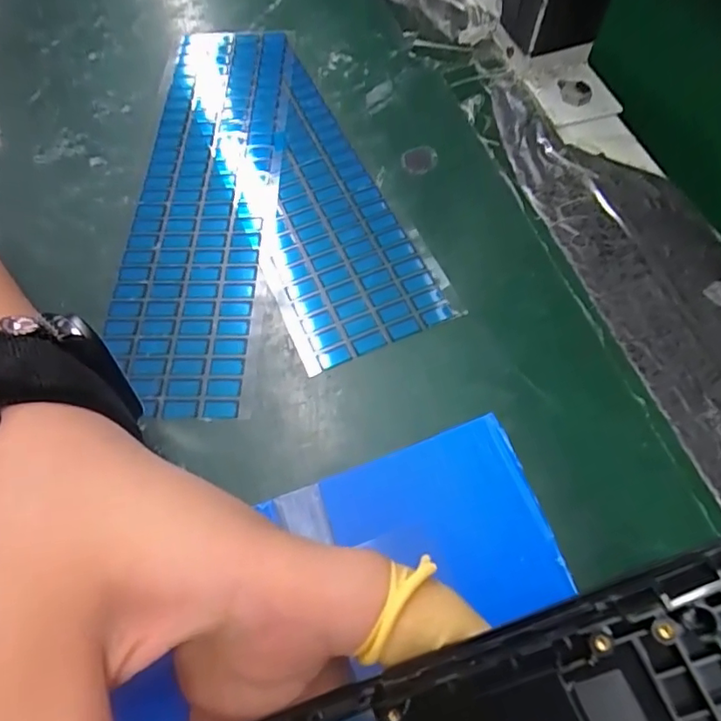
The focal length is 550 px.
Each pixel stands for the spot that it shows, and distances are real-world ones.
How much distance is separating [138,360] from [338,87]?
7.51 inches

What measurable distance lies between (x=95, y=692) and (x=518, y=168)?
271mm

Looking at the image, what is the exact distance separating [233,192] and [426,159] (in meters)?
0.100

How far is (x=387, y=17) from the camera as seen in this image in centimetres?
34.3

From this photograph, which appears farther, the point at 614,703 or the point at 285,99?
the point at 285,99

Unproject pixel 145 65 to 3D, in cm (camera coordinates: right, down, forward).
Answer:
(-12.7, -17.4, 32.2)

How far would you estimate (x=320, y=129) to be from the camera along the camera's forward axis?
294mm

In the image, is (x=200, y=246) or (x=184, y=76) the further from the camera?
(x=184, y=76)

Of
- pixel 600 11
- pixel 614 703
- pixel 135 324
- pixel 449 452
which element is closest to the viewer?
pixel 614 703

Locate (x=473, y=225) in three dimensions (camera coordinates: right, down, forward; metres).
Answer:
(0.054, -0.064, 0.259)

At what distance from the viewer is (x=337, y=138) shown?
0.289 metres

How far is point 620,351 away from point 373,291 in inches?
4.22

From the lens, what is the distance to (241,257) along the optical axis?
0.254 meters

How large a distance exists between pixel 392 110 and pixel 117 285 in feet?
0.567

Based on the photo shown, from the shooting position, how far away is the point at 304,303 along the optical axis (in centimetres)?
24.2

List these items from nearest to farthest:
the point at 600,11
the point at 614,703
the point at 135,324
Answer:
the point at 614,703, the point at 135,324, the point at 600,11

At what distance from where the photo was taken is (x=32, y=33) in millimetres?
349

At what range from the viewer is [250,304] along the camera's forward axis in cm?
24.2

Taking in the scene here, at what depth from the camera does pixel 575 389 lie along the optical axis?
22.2 cm

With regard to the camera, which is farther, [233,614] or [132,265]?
[132,265]

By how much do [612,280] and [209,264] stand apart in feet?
0.602

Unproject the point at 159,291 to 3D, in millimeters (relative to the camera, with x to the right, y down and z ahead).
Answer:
(-91, -31, 247)

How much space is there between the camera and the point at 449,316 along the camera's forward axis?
23.7 centimetres
